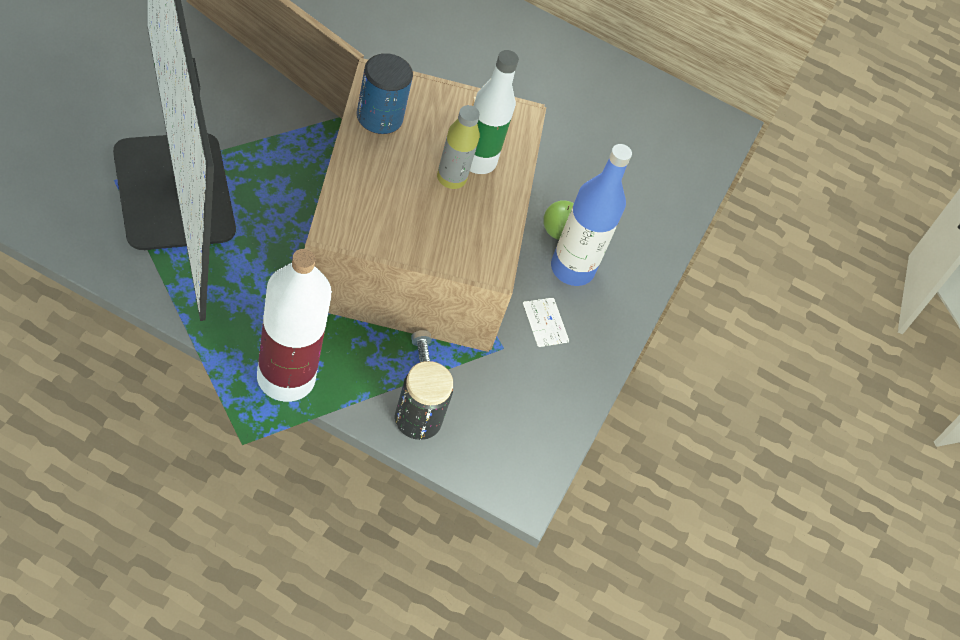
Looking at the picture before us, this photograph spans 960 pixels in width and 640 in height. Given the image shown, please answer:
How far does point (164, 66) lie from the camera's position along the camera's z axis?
2181mm

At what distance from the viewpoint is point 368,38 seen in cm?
256.5

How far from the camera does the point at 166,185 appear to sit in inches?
90.43

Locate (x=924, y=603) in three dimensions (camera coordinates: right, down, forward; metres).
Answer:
(0.990, 0.631, 3.203)

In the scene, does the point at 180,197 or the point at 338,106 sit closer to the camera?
the point at 180,197

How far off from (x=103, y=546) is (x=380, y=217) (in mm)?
1157

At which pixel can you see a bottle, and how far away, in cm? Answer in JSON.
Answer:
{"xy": [494, 113], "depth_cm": 211.6}

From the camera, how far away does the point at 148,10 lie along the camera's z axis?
91.70 inches

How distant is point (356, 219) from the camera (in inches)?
84.32

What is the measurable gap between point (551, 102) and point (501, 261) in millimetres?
521

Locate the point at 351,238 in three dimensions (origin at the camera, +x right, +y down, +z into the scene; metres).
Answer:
(-0.190, -0.120, 2.121)

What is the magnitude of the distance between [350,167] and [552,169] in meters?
0.434

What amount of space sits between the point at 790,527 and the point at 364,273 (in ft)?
4.950

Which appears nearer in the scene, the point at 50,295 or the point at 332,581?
the point at 332,581

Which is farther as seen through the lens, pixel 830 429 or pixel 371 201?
pixel 830 429

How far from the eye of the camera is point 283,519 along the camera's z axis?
9.916 feet

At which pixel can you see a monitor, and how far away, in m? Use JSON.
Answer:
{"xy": [189, 158], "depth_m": 1.991}

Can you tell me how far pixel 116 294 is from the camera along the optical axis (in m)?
2.185

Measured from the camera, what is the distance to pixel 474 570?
3.042m
